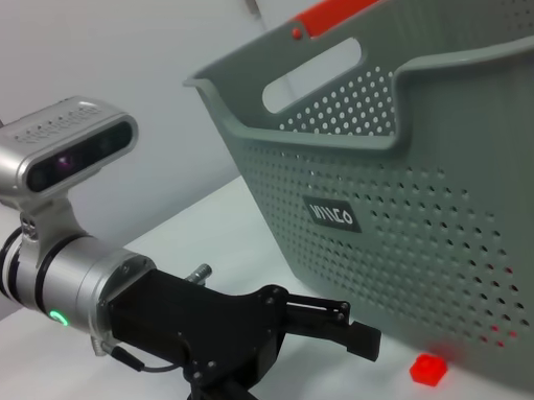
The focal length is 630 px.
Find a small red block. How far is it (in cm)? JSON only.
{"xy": [430, 368], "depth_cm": 38.7}
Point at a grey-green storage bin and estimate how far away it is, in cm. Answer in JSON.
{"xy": [473, 245], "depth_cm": 30.0}
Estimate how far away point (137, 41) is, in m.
0.82
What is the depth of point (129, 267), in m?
0.38
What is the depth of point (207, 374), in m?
0.32
